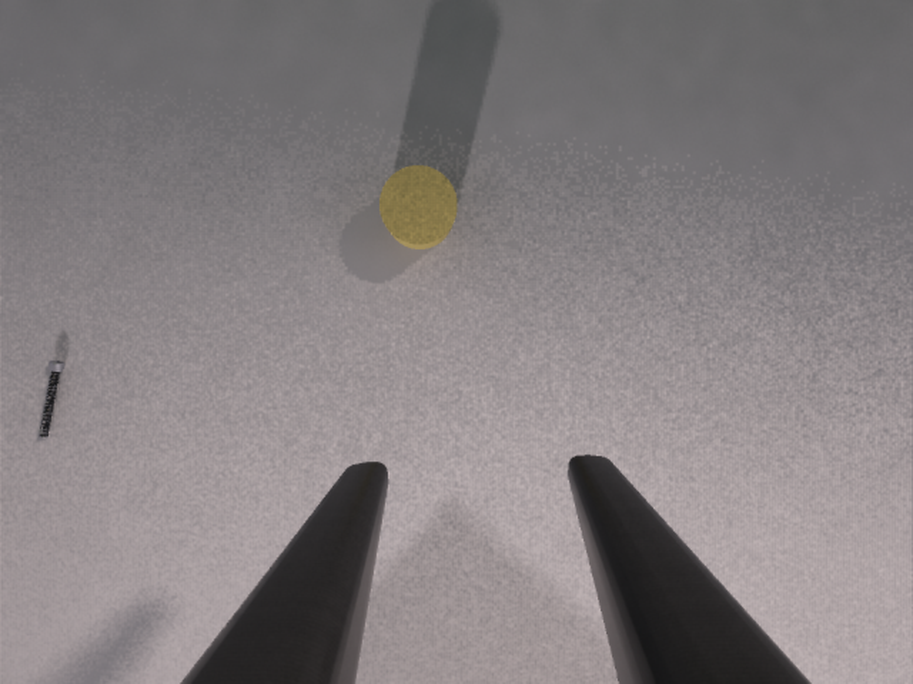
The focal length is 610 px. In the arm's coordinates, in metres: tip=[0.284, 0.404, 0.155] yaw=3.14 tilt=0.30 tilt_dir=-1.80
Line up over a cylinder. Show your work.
Cylinder: at (418, 207)
Where the gripper would land: (452, 377)
Gap right in the picture ~ -0.009 m
Gap up in the picture ~ 0.057 m
Picture right, in the arm's axes = (cos(yaw), sin(yaw)) = (cos(3.14), sin(3.14)) = (-1.000, 0.002)
Picture up, in the arm's axes = (-sin(yaw), cos(yaw)) = (-0.002, -1.000)
Move = gap right * picture right + gap up * picture up = -0.009 * (-1.000, 0.002) + 0.057 * (-0.002, -1.000) = (0.009, -0.057) m
Goal = tip + move = (0.284, 0.404) + (0.009, -0.057) = (0.293, 0.347) m
Distance to move = sqrt(0.009**2 + (-0.057)**2) = 0.058 m
Already lined up (within 0.02 m)? 0.058 >= 0.02, so no
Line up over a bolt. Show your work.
Bolt: at (50, 396)
Where the gripper would land: (452, 377)
Gap right in the picture ~ -0.139 m
Gap up in the picture ~ 0.000 m
Picture right, in the arm's axes = (cos(yaw), sin(yaw)) = (cos(3.14), sin(3.14)) = (-1.000, 0.002)
Picture up, in the arm's axes = (-sin(yaw), cos(yaw)) = (-0.002, -1.000)
Move = gap right * picture right + gap up * picture up = -0.139 * (-1.000, 0.002) + 0.000 * (-0.002, -1.000) = (0.139, 0.000) m
Goal = tip + move = (0.284, 0.404) + (0.139, 0.000) = (0.423, 0.404) m
Distance to move = sqrt(0.139**2 + 0.000**2) = 0.139 m
Already lined up (within 0.02 m)? 0.139 >= 0.02, so no
